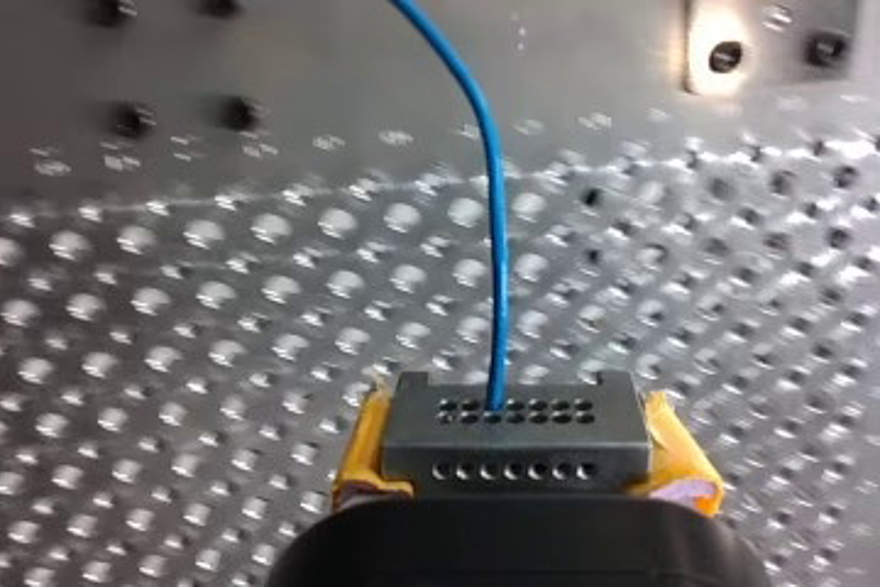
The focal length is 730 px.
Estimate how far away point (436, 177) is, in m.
0.225
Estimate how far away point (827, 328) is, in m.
0.253
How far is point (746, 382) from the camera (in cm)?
25.8
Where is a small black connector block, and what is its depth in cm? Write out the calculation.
Location: (565, 441)
Opposite edges: (384, 432), (646, 432)
Size in the image = 646 - 384 = 262 px
Physical size ~ 4.1 cm
Distance from the camera = focal length * physical size / size in the image = 730 * 4.1 / 262 = 11.4 cm
